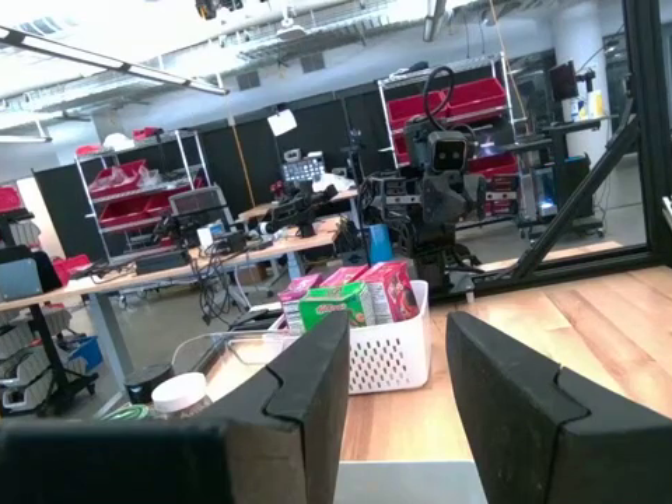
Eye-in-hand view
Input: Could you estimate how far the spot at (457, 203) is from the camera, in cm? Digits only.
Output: 53.9
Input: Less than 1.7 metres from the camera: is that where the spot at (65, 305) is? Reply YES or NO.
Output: NO
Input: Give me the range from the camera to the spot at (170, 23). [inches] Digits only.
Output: 165.6
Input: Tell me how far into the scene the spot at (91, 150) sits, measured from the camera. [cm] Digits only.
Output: 515.1
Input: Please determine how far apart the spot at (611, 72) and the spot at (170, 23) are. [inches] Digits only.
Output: 158.4
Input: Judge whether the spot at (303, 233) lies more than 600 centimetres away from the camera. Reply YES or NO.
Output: NO
